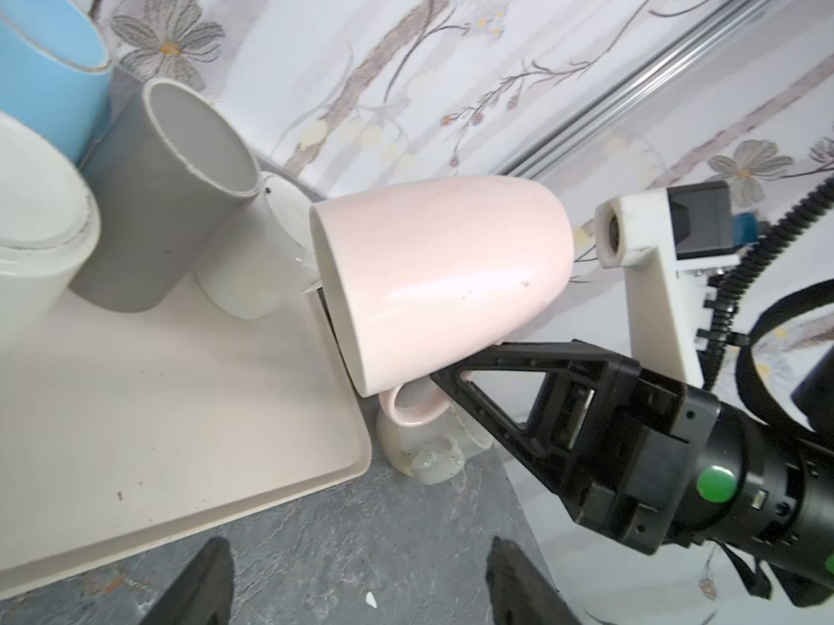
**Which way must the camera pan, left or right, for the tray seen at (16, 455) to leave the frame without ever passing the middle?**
right

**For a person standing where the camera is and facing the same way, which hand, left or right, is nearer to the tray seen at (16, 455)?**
left

